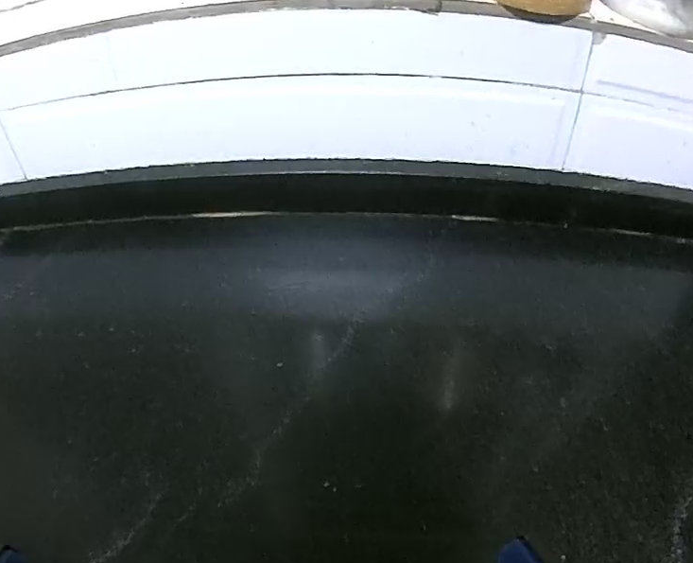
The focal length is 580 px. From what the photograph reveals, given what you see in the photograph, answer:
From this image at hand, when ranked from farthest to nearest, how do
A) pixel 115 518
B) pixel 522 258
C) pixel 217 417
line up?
1. pixel 522 258
2. pixel 217 417
3. pixel 115 518

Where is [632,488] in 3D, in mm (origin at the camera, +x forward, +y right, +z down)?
(307, 178, 116)

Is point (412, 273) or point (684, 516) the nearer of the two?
point (684, 516)

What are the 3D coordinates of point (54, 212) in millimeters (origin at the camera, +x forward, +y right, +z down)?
(456, -248, -68)

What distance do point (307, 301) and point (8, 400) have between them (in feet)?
0.727

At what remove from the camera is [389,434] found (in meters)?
0.331

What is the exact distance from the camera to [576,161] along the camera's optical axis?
43.2cm

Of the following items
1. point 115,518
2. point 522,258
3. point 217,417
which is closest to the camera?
point 115,518

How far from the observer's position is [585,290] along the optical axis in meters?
0.410

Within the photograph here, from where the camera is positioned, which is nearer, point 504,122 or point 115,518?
point 115,518

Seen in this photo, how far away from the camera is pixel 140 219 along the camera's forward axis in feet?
1.515

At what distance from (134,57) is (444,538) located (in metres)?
0.368

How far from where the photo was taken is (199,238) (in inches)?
17.47

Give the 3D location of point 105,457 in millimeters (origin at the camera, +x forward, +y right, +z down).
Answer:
(318, -145, 104)

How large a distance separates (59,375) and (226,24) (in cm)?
26.4

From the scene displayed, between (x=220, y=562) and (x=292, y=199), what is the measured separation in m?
0.276

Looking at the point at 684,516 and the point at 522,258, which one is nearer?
the point at 684,516

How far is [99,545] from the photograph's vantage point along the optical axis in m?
0.281

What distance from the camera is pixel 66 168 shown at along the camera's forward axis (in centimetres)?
44.3

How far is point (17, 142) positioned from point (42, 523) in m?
0.307

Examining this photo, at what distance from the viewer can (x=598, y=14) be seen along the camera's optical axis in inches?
13.70

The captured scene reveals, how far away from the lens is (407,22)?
35.7cm

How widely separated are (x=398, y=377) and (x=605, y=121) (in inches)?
9.92
